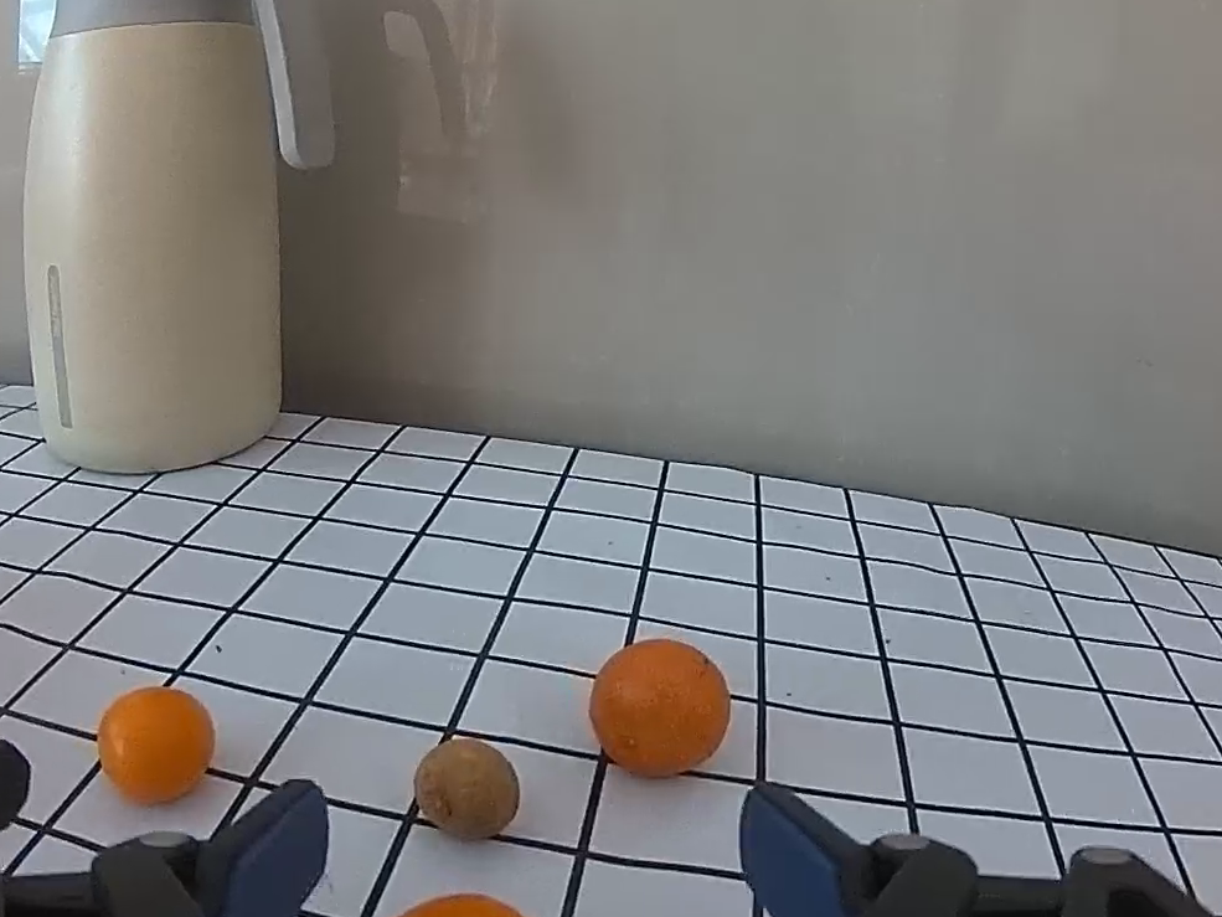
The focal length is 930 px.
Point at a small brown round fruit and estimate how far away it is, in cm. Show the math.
Pixel: (467, 787)
Edge pixels: (413, 789), (520, 789)
Size in the image = 520 − 413 = 107 px
True size ≈ 2.7 cm
Depth = focal length × true size / size in the image = 930 × 2.7 / 107 = 23.5 cm
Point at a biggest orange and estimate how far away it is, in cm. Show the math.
Pixel: (659, 706)
Edge pixels: (592, 731), (727, 686)
Size in the image = √((727 − 592)² + (731 − 686)²) = 142 px
True size ≈ 4.0 cm
Depth = focal length × true size / size in the image = 930 × 4.0 / 142 = 26.2 cm
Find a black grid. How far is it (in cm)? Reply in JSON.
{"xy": [994, 681], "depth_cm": 31.7}
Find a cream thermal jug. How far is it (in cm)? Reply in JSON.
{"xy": [154, 235], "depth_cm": 37.1}
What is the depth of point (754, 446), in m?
0.493
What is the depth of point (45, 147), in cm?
35.7
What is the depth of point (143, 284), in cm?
37.8
